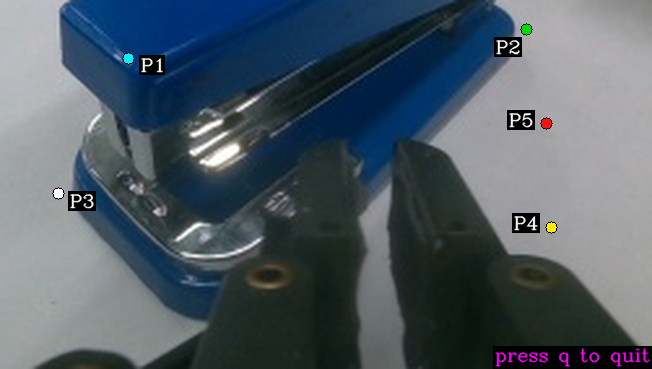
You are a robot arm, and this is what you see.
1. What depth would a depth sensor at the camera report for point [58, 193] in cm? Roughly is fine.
The range from the camera to point [58, 193] is 13cm.
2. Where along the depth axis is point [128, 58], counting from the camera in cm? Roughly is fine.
Point [128, 58] has a depth from the camera of 8cm.
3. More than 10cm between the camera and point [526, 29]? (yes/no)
Yes
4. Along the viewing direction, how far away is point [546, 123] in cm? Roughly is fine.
Along the camera's viewing axis, point [546, 123] is 16cm out.
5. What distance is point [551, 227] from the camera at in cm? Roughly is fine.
The camera sees point [551, 227] at a depth of 14cm.
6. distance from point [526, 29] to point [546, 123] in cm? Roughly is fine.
A straight line from point [526, 29] to point [546, 123] would be 4cm long.
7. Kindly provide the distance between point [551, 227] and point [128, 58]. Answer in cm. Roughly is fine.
The actual distance between point [551, 227] and point [128, 58] is close to 11cm.
